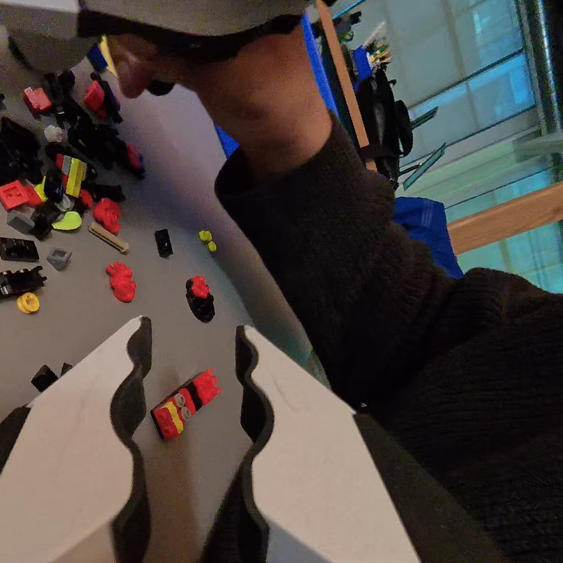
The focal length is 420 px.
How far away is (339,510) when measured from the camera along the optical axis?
69mm

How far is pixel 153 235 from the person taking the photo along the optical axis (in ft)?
0.87

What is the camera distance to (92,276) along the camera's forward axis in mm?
193

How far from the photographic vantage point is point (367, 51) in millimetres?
2583

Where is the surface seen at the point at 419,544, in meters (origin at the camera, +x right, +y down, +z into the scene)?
(0.021, 0.042, 0.065)

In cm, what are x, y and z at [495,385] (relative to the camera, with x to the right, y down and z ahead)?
(12.8, 7.0, 28.7)

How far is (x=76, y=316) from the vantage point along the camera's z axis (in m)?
0.17

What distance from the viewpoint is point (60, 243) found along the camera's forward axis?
181 millimetres

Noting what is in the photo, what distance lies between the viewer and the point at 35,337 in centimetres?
14.7

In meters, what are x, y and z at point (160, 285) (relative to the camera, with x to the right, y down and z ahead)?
(-0.076, 0.004, 0.250)

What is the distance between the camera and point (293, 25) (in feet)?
0.56

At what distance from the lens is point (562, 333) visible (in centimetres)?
28.7
